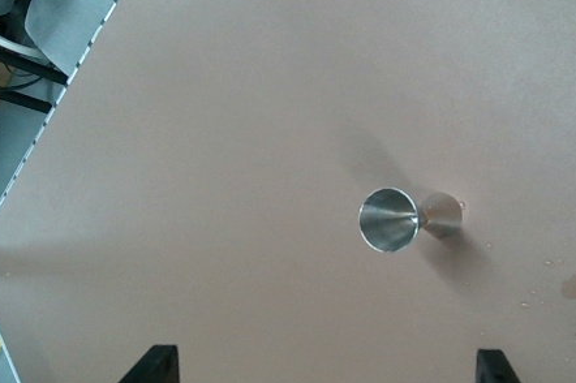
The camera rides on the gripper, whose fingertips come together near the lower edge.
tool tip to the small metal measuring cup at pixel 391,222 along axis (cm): 22
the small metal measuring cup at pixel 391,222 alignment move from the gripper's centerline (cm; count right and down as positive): +3, -1
